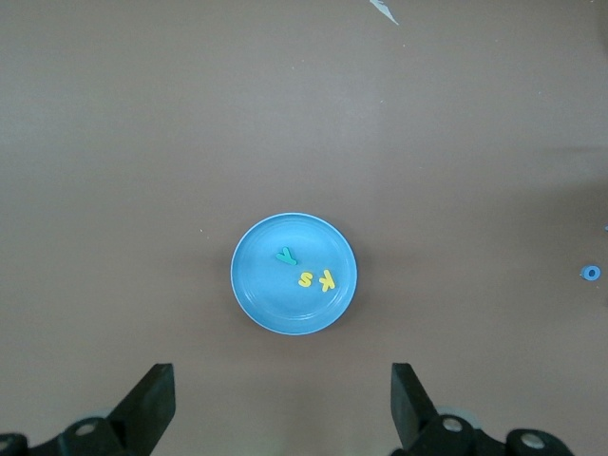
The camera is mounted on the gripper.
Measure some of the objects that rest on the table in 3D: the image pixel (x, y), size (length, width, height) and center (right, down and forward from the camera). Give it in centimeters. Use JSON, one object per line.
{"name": "blue plate", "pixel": [293, 274], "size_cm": [19.3, 19.2, 1.9], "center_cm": [-1.6, 7.4, 59.2]}

